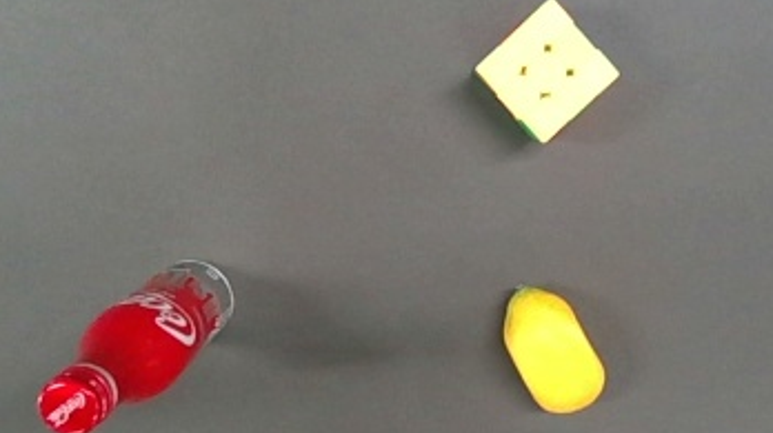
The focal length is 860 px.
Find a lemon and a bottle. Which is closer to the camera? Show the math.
Lemon: pixel (560, 367), depth: about 51.0 cm
Bottle: pixel (141, 345), depth: about 42.7 cm
Compare the depths: 42.7 < 51.0
Answer: bottle
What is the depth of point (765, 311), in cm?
55.2
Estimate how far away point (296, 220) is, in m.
0.54
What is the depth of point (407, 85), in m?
0.52
